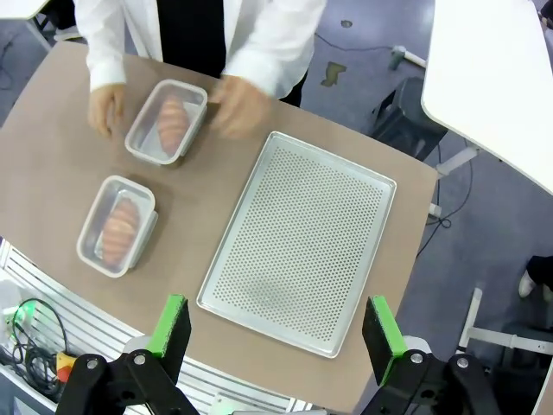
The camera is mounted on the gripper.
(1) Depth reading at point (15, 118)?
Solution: roughly 0.67 m
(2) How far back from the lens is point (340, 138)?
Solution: roughly 0.69 m
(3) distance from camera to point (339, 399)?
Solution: roughly 0.58 m
